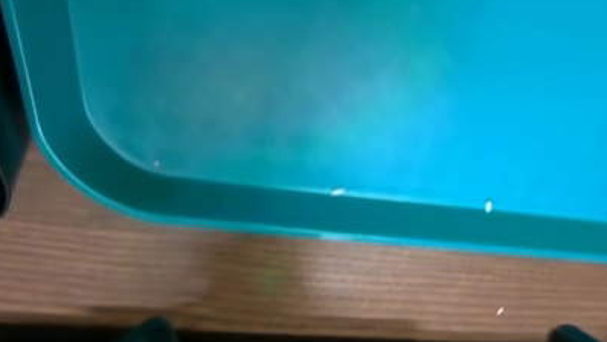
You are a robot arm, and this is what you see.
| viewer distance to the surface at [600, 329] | 12.3 inches |
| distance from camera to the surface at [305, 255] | 10.4 inches |
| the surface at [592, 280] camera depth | 11.0 inches |
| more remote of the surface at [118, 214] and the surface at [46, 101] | the surface at [118, 214] |
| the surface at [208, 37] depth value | 7.2 inches |
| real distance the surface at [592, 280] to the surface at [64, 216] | 11.4 inches |
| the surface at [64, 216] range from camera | 9.6 inches |
